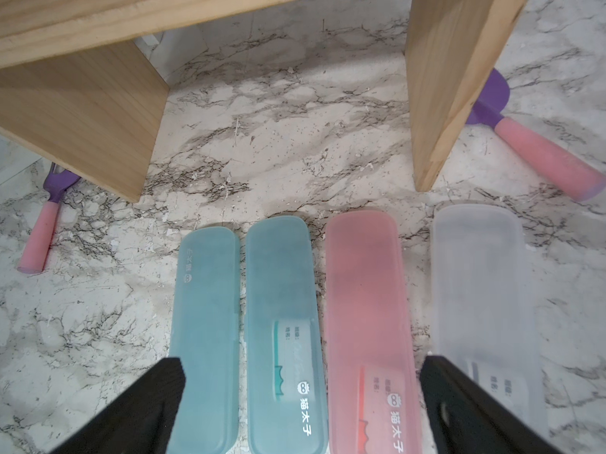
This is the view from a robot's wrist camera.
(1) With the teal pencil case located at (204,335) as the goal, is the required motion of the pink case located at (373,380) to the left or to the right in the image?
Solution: left
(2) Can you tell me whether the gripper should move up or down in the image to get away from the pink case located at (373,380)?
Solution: up
